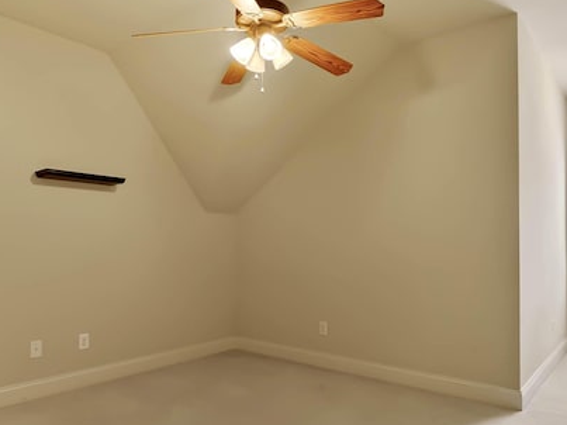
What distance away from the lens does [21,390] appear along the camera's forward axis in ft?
10.6

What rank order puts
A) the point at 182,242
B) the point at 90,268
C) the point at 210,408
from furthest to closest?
the point at 182,242 → the point at 90,268 → the point at 210,408

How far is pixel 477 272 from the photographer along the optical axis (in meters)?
3.33

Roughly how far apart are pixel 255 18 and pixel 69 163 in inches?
78.0

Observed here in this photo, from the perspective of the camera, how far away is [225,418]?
9.57 feet

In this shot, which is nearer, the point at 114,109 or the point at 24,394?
the point at 24,394

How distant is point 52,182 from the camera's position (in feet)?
11.4

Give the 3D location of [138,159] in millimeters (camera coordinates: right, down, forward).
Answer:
(-1243, -446, 4051)

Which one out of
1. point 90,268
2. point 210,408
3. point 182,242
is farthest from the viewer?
point 182,242

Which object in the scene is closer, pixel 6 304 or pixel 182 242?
pixel 6 304

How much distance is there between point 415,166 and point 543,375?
1.97 meters

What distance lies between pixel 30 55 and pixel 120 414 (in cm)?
255

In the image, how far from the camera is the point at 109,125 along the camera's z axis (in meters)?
3.83

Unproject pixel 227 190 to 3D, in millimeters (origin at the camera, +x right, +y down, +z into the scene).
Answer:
(-545, -204, 4555)

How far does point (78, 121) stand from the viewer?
3644 mm

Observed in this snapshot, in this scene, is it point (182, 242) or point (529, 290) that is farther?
point (182, 242)

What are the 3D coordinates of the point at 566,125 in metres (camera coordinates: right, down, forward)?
(2.97, -0.90, 4.96)

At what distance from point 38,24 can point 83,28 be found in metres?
0.29

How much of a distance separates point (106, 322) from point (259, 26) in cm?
263

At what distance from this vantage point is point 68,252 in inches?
140

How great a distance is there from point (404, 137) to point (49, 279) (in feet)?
9.54

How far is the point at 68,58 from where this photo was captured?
3.57 m

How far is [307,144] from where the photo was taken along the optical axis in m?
4.34
